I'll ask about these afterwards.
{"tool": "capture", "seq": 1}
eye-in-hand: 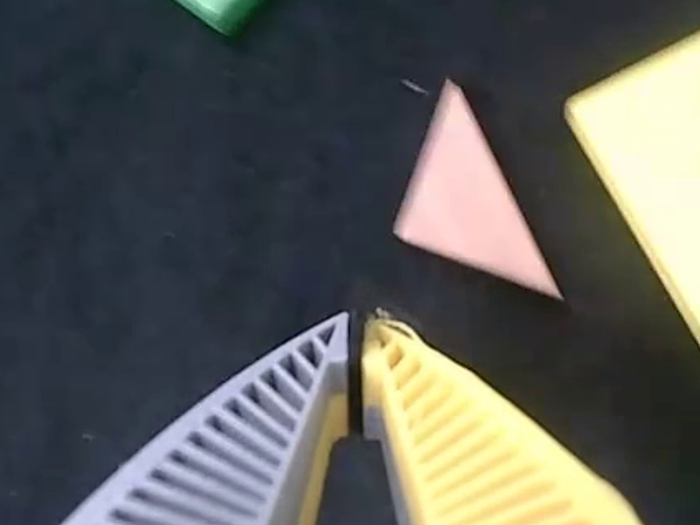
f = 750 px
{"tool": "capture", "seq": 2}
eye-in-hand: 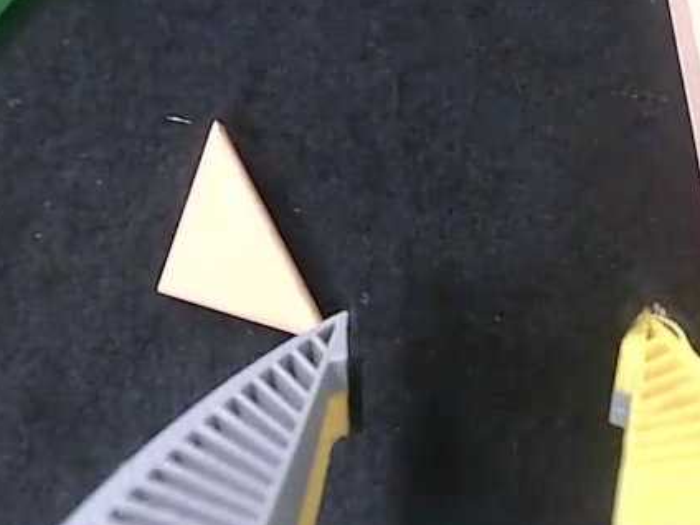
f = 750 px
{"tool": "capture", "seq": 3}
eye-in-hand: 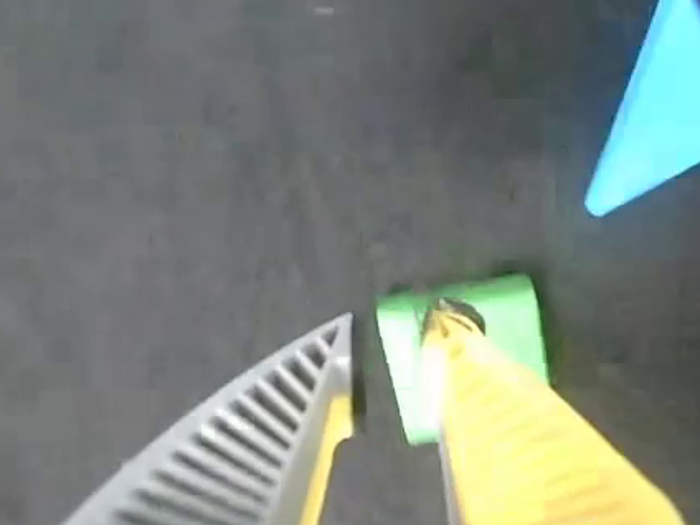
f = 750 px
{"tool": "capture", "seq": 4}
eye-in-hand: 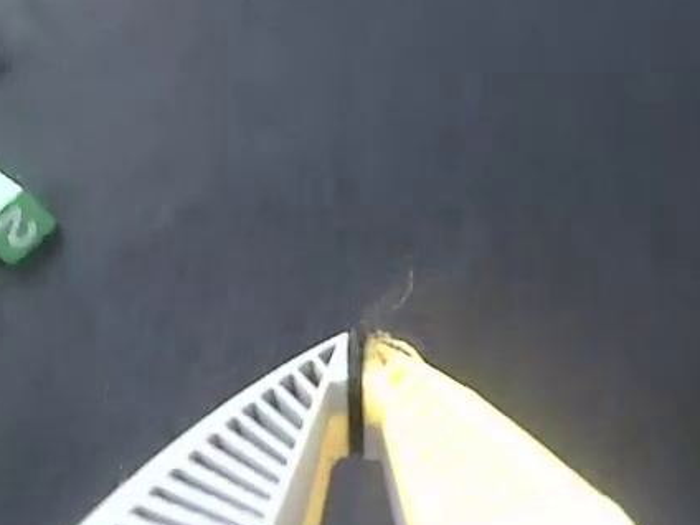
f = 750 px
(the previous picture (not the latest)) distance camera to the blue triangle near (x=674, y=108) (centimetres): 13.9
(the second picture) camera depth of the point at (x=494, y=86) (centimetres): 15.1
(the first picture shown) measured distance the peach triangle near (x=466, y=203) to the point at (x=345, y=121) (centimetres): 3.7
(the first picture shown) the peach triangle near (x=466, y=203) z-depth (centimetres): 15.0
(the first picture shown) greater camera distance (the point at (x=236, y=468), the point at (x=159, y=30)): point at (x=159, y=30)
